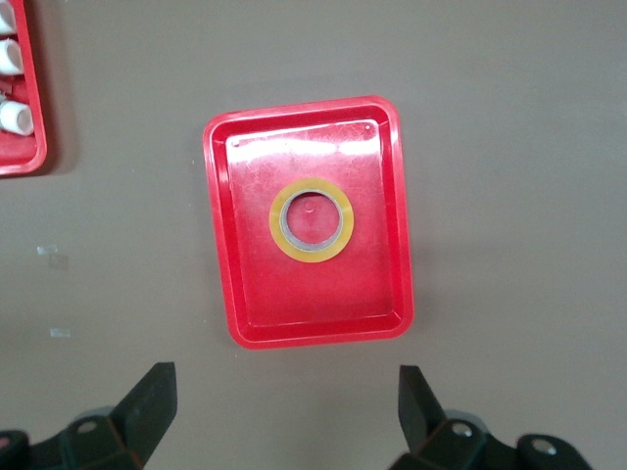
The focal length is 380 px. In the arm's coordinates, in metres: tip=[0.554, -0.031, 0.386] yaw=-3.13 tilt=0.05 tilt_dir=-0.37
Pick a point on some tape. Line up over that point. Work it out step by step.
Tape: pixel (306, 252)
Spot straight below the gripper: (318, 256)
Offset right in the picture ≈ -0.016 m
Offset up in the picture ≈ 0.006 m
Picture right, in the arm's axes = (cos(yaw), sin(yaw)) = (cos(-3.13), sin(-3.13)) = (-1.000, -0.012)
Picture up, in the arm's axes = (-sin(yaw), cos(yaw)) = (0.012, -1.000)
Move = offset right * picture right + offset up * picture up = -0.016 * (-1.000, -0.012) + 0.006 * (0.012, -1.000) = (0.016, -0.006) m
Goal = tip + move = (0.554, -0.031) + (0.016, -0.006) = (0.570, -0.037) m
Distance to move = sqrt(0.016^2 + (-0.006)^2) = 0.017 m
Already lined up (within 0.02 m)? 0.017 < 0.02, so yes
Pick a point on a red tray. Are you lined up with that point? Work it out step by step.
Red tray: pixel (297, 291)
Spot straight below the gripper: (318, 256)
Offset right in the picture ≈ -0.034 m
Offset up in the picture ≈ -0.059 m
Picture right, in the arm's axes = (cos(yaw), sin(yaw)) = (cos(-3.13), sin(-3.13)) = (-1.000, -0.012)
Picture up, in the arm's axes = (-sin(yaw), cos(yaw)) = (0.012, -1.000)
Move = offset right * picture right + offset up * picture up = -0.034 * (-1.000, -0.012) + (-0.059) * (0.012, -1.000) = (0.033, 0.059) m
Goal = tip + move = (0.554, -0.031) + (0.033, 0.059) = (0.587, 0.028) m
Distance to move = sqrt(0.033^2 + 0.059^2) = 0.068 m
Lined up (within 0.02 m)? 0.068 >= 0.02, so no
